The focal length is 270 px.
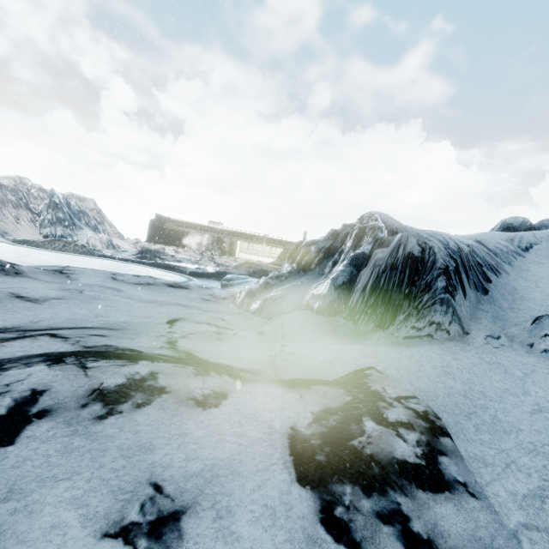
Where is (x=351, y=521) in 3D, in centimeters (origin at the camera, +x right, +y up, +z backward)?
(55, -177, -197)

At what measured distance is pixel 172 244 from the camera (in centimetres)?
4278

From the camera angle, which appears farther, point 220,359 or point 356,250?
point 356,250

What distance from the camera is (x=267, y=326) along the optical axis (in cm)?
789

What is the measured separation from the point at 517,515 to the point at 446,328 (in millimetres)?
3309

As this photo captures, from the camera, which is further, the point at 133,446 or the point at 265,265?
the point at 265,265

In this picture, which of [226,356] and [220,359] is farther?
[226,356]

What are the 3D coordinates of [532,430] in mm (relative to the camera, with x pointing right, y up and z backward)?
(2720, -1643, -2896)

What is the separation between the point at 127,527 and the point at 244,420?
1369mm

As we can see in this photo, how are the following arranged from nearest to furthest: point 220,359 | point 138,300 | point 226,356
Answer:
point 220,359, point 226,356, point 138,300

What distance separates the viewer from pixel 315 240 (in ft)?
39.7

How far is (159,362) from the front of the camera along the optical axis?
355 centimetres

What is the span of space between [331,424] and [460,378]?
220 centimetres

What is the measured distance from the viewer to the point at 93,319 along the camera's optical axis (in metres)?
6.09

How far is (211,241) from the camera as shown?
4978 centimetres

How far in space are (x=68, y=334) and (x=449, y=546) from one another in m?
5.29

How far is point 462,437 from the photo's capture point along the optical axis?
2.90 metres

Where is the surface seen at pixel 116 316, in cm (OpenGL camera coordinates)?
(-377, -101, -655)

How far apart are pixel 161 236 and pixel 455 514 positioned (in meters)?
45.4

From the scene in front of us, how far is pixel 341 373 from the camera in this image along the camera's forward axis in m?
4.38

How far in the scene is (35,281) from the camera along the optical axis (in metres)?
8.52

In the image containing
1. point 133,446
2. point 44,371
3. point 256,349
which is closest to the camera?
point 133,446

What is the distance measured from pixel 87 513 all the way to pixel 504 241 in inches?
443
